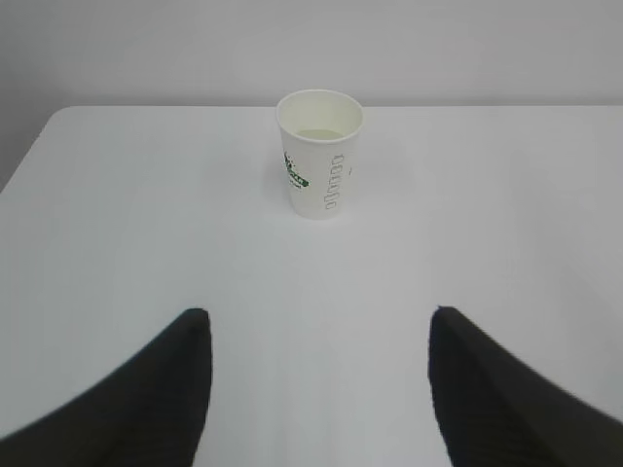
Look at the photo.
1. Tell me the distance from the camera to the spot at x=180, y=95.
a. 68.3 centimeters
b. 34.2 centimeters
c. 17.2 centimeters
a
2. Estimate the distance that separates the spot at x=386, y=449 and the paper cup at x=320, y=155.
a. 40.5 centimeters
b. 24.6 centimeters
b
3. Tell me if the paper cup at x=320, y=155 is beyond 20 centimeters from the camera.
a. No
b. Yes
b
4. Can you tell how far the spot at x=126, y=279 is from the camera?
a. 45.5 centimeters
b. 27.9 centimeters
a
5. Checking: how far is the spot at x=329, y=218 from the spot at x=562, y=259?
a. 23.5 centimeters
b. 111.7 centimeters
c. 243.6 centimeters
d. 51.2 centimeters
a
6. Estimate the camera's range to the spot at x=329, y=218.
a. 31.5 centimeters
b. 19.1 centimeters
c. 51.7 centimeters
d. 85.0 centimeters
c
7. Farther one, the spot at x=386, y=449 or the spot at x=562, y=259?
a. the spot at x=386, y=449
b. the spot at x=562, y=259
b
